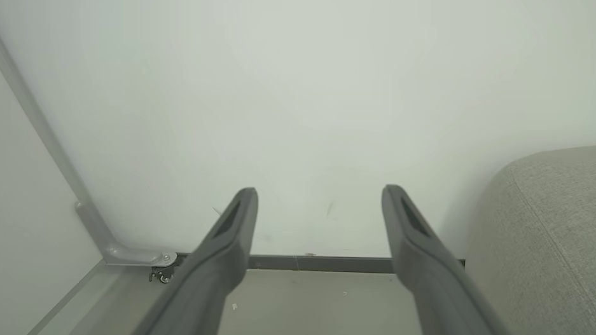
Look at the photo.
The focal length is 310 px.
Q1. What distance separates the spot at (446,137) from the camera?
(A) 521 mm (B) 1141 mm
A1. (A)

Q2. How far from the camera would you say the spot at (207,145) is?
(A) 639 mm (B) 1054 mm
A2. (A)

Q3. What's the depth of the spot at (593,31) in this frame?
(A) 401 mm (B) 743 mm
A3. (A)

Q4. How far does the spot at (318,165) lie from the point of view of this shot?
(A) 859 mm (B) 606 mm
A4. (B)

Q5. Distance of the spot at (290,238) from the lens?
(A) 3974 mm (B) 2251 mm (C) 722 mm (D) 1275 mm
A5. (C)

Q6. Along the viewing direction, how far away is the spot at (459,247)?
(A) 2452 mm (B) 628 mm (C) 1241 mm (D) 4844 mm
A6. (B)

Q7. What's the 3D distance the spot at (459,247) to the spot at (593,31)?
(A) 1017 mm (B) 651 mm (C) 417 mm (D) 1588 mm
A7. (C)

